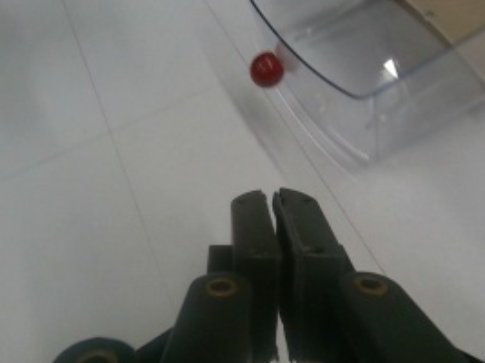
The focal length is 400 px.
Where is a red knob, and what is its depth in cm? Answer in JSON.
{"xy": [266, 69], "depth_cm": 18.6}
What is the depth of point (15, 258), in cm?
20.5
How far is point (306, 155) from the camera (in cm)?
20.7
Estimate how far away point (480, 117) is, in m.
0.203
